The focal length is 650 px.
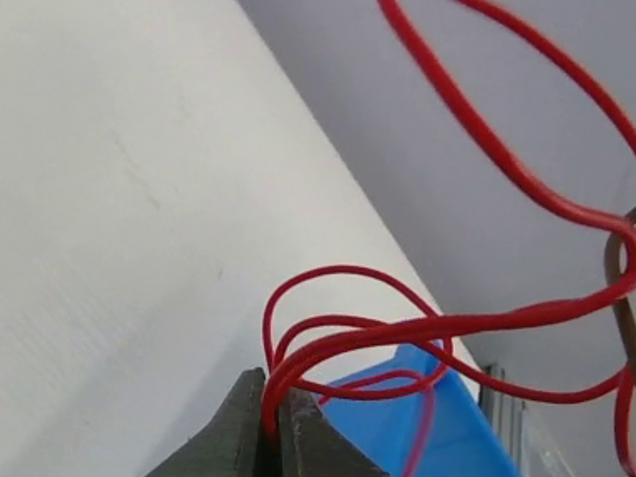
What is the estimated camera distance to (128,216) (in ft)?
1.297

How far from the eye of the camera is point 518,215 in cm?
74.3

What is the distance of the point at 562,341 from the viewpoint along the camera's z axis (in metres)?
0.814

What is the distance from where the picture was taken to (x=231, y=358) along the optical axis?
0.419 meters

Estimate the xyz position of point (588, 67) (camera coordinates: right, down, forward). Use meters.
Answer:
(0.256, -0.161, 0.653)

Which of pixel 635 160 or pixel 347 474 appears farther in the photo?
pixel 635 160

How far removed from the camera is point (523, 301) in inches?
31.15

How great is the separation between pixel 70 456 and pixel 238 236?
0.224 meters

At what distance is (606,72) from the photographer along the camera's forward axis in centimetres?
65.1

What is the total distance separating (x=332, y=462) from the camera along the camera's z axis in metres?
0.088

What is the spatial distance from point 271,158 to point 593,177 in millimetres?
351

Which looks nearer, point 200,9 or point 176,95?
point 176,95

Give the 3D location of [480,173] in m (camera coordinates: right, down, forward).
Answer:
(0.176, -0.069, 0.731)

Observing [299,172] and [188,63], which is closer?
[188,63]

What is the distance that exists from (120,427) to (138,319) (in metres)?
0.066

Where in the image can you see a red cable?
(499, 150)

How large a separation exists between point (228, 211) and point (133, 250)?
110mm

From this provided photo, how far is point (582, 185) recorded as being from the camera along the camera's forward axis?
0.709m
